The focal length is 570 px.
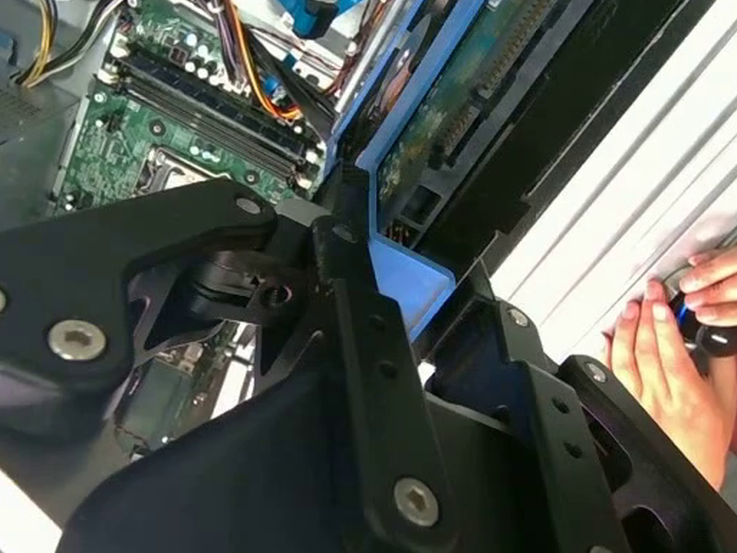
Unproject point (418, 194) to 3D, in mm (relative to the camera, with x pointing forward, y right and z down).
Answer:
(136, 12, -20)

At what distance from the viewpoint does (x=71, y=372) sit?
0.065 m

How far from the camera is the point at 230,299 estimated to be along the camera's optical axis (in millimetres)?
111

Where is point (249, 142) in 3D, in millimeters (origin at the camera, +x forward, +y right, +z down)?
(403, -86, -96)

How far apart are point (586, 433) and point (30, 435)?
0.262ft

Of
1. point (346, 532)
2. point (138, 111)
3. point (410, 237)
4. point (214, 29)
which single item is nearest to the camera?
point (346, 532)

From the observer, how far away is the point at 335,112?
0.330 meters

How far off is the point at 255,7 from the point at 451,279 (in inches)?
11.07

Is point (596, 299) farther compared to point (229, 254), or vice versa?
point (596, 299)

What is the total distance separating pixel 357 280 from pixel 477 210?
0.044 metres

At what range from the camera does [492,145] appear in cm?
12.9

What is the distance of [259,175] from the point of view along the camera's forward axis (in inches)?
16.62

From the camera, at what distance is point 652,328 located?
47.6 cm

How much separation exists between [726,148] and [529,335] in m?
0.395

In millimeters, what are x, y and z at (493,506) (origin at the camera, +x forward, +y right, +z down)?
(81, 18, 32)

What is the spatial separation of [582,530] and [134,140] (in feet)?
1.358

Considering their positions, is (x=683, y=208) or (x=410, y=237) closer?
(x=410, y=237)

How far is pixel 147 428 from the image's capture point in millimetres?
407

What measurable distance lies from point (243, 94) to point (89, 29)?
0.111 metres

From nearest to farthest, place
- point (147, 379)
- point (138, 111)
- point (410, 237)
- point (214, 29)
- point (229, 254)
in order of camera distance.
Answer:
point (229, 254) → point (410, 237) → point (214, 29) → point (138, 111) → point (147, 379)

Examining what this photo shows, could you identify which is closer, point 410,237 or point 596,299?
point 410,237

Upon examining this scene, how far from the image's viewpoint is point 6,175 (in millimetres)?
350

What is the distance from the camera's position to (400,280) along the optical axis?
0.127 metres
